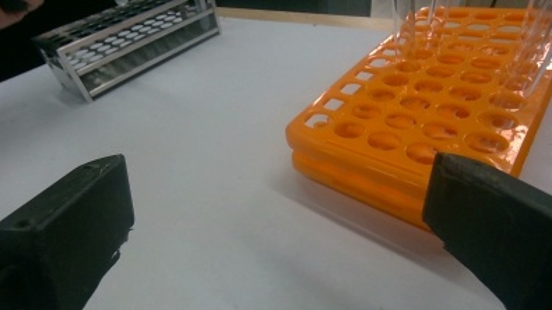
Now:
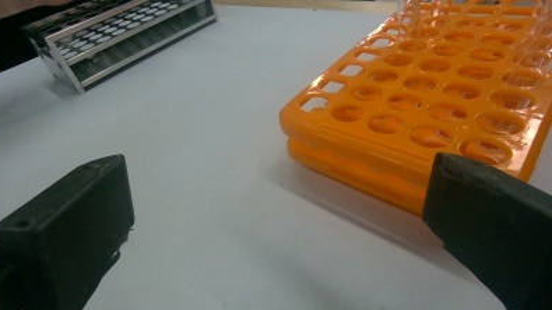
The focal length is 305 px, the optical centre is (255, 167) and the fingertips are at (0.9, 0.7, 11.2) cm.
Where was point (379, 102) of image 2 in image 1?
[378, 120]
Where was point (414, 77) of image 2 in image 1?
[410, 97]
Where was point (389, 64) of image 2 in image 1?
[386, 84]
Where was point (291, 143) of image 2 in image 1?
[296, 155]
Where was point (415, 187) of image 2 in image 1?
[412, 199]
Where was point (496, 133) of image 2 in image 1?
[483, 151]
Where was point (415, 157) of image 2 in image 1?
[411, 172]
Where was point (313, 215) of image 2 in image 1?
[317, 224]
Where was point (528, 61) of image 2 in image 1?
[513, 84]
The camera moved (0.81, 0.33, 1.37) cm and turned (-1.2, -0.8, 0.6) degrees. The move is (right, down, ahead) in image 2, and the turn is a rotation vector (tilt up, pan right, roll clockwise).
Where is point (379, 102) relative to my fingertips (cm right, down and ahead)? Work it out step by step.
Match in image 1: (378, 120)
Lens distortion: small
Corrected for the turn = (378, 120) rotated by (1.2, 0.8, -0.6) degrees = (383, 112)
Disparity in y = 112 − 102 = 10 px
Pixels from centre = 112 − 167 = -55 px
Depth = (focal length × move down − pixels from centre × move ahead) ÷ disparity = (305 × 0.33 − (-55) × 1.37) ÷ 10 = (100.65 − (-75.35)) ÷ 10 = 176 ÷ 10 = 17.6 cm
Right of the camera = (x − centre x) × depth ÷ focal length = (379 − 255) × 17.6 ÷ 305 = 7.2 cm
Down from the camera = (y − centre y) × depth ÷ focal length = (102 − 167) × 17.6 ÷ 305 = -3.8 cm
From the fingertips = (right, down, depth) − fingertips = (7.2, -3.8, 17.6) − (0.9, 0.7, 11.2) = (6.3, -4.5, 6.4) cm
Would the fingertips close on that exact spot? no
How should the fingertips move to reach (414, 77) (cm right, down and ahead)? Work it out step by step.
Match in image 1: (410, 97)
Lens distortion: small
Corrected for the turn = (410, 97) rotated by (1.2, 0.8, -0.6) degrees = (415, 88)
Disparity in y = 88 − 77 = 11 px
Pixels from centre = 88 − 167 = -79 px
Depth = (focal length × move down − pixels from centre × move ahead) ÷ disparity = (305 × 0.33 − (-79) × 1.37) ÷ 11 = (100.65 − (-108.23)) ÷ 11 = 208.88 ÷ 11 = 19.0 cm
Right of the camera = (x − centre x) × depth ÷ focal length = (414 − 255) × 19.0 ÷ 305 = 9.9 cm
Down from the camera = (y − centre y) × depth ÷ focal length = (77 − 167) × 19.0 ÷ 305 = -5.6 cm
From the fingertips = (right, down, depth) − fingertips = (9.9, -5.6, 19.0) − (0.9, 0.7, 11.2) = (9.0, -6.3, 7.8) cm
Would the fingertips close on that exact spot? no
